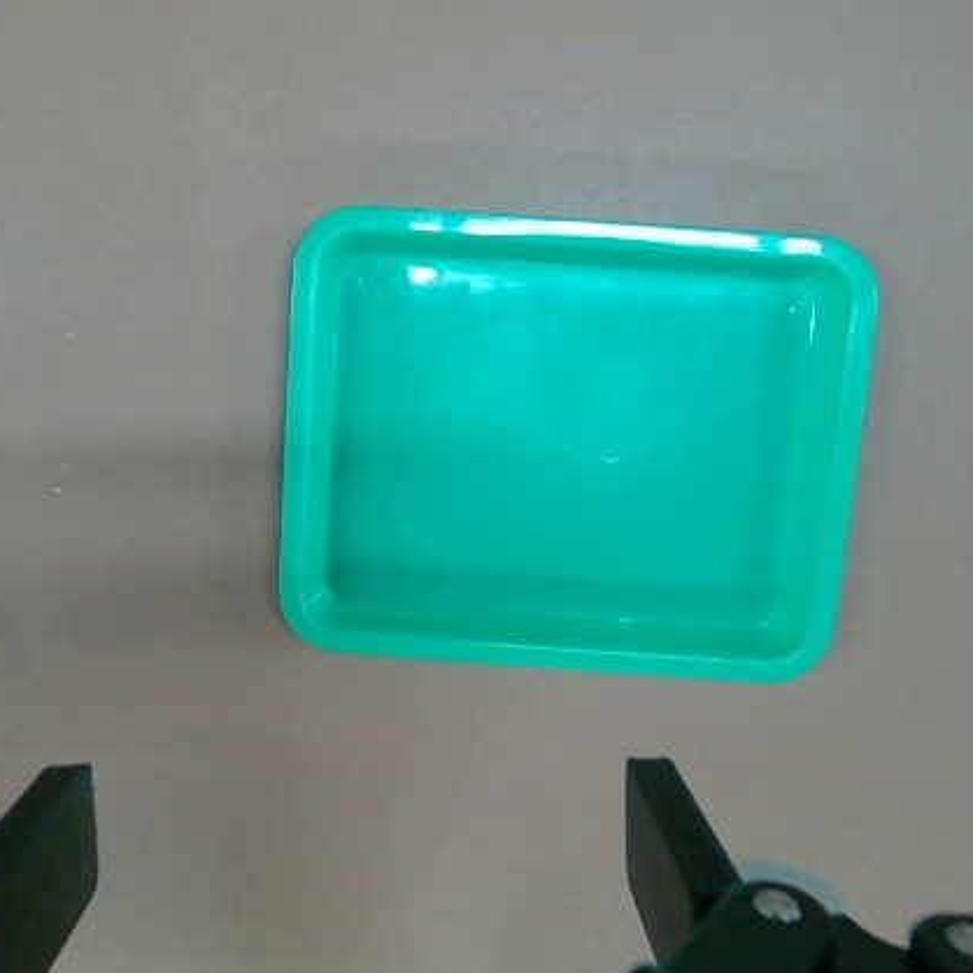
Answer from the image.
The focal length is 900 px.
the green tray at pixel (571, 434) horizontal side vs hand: right
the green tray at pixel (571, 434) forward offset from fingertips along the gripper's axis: 39 cm
